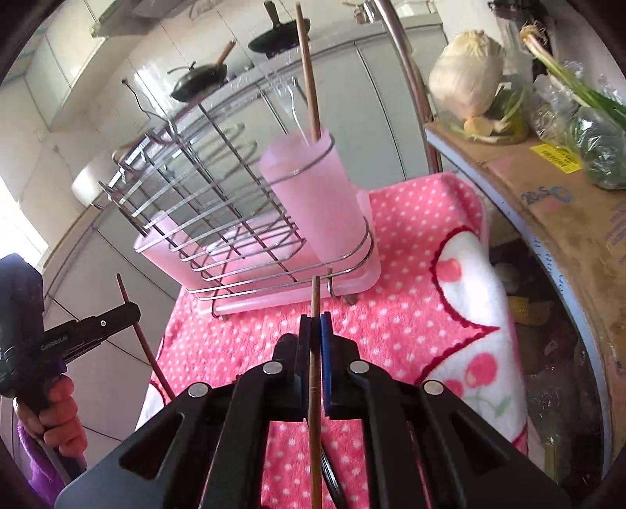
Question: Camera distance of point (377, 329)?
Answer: About 0.227 meters

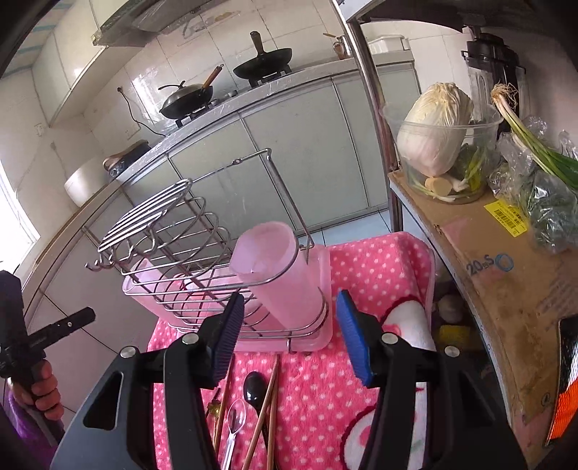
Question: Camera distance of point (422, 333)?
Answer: About 0.214 meters

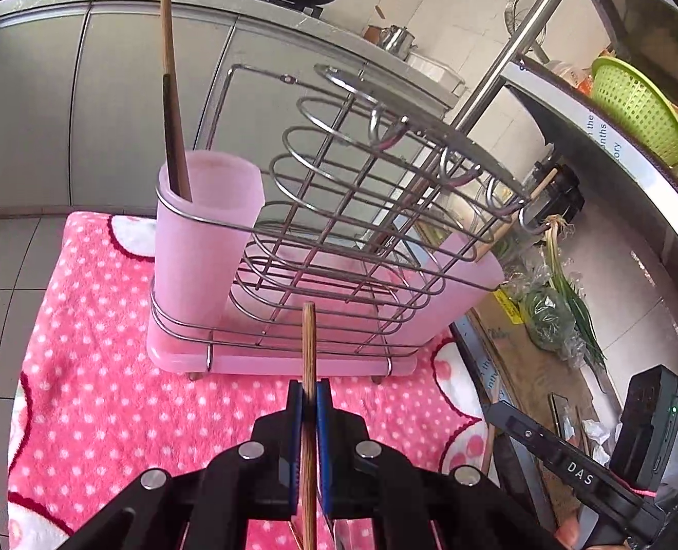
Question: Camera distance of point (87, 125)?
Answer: About 0.604 meters

